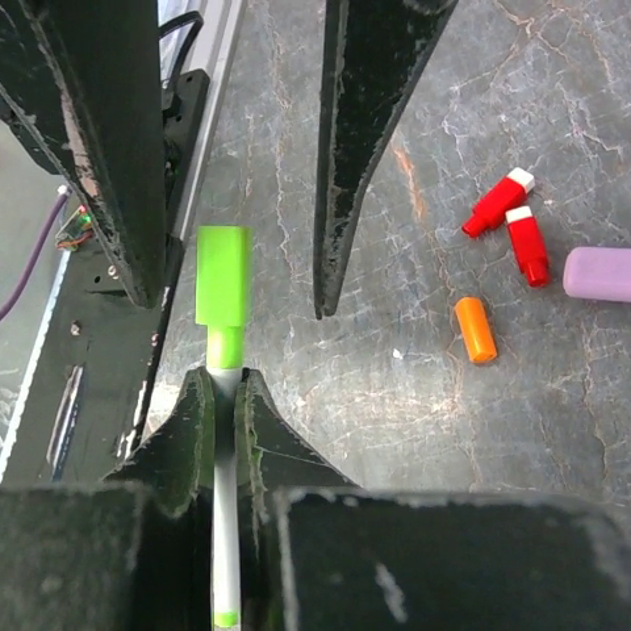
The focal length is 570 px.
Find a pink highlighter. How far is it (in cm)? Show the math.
Pixel: (622, 275)
Opposite edges: (625, 301), (627, 248)
Span in pixels = sqrt((627 - 625)^2 + (301 - 248)^2) = 53 px
True span ≈ 2.2 cm
Depth = focal length * true span / span in pixels = 570 * 2.2 / 53 = 23.7 cm
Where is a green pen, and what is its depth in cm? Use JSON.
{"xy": [224, 243], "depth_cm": 12.8}
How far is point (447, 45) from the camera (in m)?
0.351
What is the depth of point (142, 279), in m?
0.133
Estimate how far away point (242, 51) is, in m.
0.459
